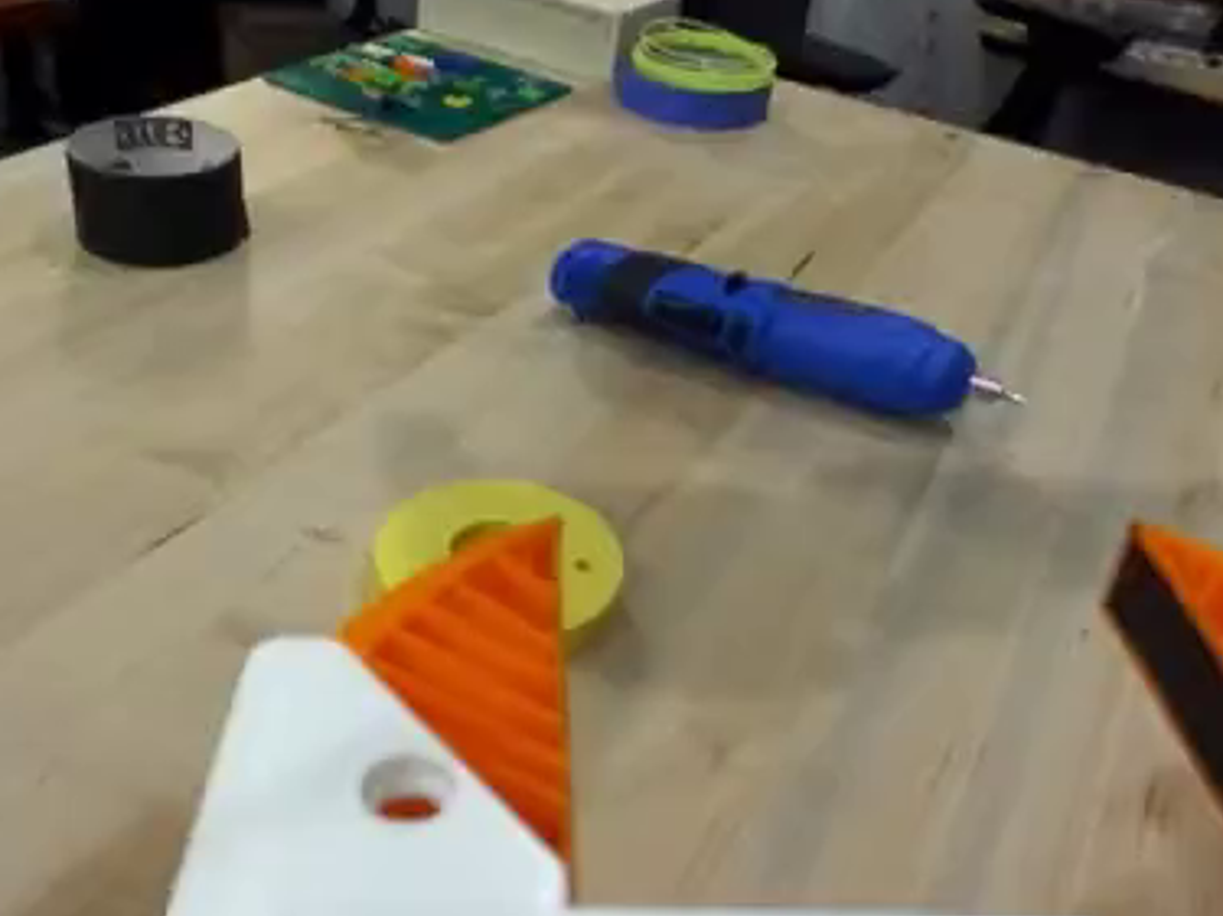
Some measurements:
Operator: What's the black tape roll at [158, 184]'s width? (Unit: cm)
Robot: 8.1 centimetres
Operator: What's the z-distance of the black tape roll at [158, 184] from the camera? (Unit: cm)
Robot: 57.8 centimetres
